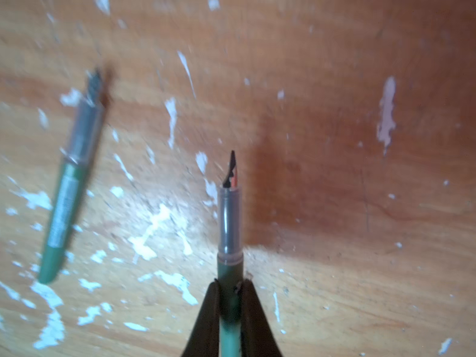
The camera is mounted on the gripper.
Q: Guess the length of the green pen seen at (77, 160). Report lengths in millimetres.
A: 123 millimetres
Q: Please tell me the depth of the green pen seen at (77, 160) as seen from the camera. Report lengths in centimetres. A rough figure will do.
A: 11 centimetres
